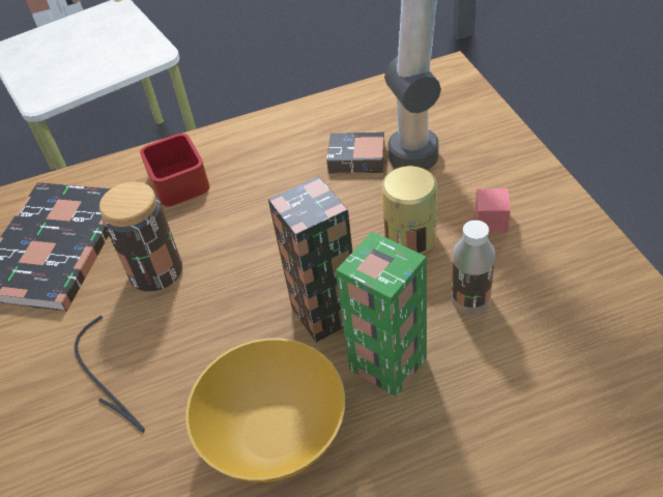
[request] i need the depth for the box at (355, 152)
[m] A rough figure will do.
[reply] Its depth is about 1.17 metres.
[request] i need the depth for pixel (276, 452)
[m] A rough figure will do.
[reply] Its depth is about 0.87 metres.
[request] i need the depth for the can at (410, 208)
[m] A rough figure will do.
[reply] Its depth is about 0.98 metres.
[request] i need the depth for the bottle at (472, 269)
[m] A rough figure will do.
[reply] Its depth is about 0.91 metres.
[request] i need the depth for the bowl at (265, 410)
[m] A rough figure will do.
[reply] Its depth is about 0.91 metres.
